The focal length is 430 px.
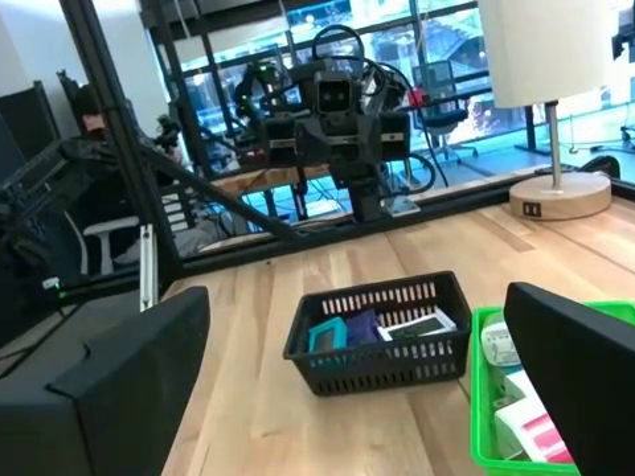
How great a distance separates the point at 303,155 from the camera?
21.14 inches

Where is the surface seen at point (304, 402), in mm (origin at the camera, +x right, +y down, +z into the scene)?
(-11, 142, 374)

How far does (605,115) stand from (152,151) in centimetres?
475.0

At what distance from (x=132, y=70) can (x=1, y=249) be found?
2.765 m

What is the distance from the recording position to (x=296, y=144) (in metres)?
0.539

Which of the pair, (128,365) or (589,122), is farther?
(589,122)

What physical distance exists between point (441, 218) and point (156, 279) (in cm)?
48.2

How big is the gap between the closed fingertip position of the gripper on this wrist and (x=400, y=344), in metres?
0.238

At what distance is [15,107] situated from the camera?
304.9cm

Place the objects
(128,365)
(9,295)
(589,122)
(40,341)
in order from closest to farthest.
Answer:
(128,365)
(40,341)
(9,295)
(589,122)

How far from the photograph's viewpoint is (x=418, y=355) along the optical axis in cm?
33.7

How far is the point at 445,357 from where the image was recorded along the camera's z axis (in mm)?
338

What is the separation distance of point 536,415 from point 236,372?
29.1 cm

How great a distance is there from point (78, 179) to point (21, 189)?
3.27 inches

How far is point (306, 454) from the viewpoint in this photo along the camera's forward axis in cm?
32.0

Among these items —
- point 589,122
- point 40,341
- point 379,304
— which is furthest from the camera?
point 589,122

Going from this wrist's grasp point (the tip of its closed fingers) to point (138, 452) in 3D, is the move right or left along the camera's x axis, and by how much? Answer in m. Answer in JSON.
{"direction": "left", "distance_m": 0.044}

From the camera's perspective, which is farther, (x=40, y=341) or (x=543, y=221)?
(x=40, y=341)

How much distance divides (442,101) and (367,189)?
358.7cm

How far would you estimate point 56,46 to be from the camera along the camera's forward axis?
3308 millimetres

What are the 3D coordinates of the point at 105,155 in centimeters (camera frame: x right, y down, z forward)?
(-35.9, -14.0, 73.6)

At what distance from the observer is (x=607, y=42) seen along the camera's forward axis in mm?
541

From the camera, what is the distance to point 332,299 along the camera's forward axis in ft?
1.449

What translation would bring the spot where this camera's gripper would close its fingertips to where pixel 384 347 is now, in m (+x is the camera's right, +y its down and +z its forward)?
(0.038, 0.067, 0.224)

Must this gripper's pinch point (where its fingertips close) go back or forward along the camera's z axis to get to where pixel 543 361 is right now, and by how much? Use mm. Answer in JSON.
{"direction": "back", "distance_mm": 17}

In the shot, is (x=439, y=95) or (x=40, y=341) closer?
(x=40, y=341)

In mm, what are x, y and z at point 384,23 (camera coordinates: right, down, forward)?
(584, -1871, 3709)
